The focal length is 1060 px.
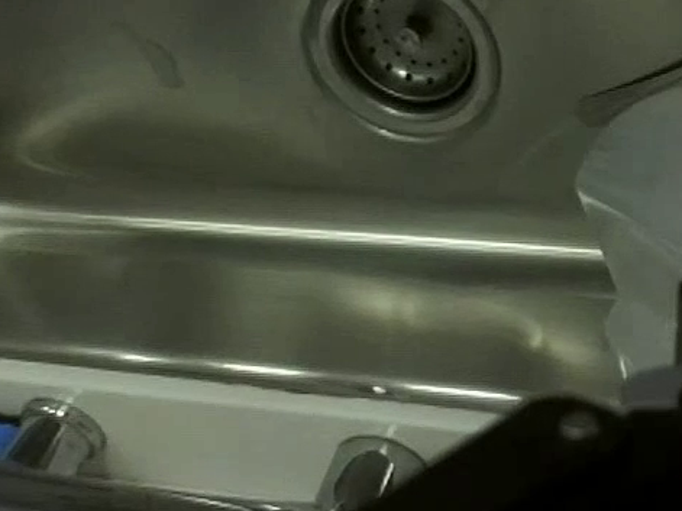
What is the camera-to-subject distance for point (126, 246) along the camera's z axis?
2.414 feet

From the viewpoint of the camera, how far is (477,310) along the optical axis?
2.070 feet

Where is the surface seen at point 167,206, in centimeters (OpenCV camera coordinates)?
(-11.0, -3.3, 73.1)

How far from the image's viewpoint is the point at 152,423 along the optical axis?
675mm

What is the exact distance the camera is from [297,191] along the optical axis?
0.70 meters

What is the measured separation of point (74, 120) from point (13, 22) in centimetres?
7.3

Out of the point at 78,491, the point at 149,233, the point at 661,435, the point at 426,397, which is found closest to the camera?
the point at 661,435

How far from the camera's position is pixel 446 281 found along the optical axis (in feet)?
2.14

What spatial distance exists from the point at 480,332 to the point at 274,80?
0.19 meters

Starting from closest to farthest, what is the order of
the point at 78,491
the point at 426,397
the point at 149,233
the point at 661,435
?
the point at 661,435, the point at 78,491, the point at 426,397, the point at 149,233

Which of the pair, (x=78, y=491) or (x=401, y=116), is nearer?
(x=78, y=491)

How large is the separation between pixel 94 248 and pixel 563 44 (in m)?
0.35

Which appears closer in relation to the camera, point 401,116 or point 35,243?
point 401,116

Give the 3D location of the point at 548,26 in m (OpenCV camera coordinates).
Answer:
(0.108, -0.120, 0.546)

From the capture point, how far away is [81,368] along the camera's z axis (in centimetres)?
67.6

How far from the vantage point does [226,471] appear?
26.78 inches

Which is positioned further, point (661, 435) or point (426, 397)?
point (426, 397)

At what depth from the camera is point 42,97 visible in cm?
71.6

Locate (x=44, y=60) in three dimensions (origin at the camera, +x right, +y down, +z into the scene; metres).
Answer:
(-0.176, -0.120, 0.694)

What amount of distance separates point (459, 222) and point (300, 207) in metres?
0.11

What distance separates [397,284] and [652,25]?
22.8 centimetres

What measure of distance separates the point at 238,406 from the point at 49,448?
0.12 metres

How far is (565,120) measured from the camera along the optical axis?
1.923 ft
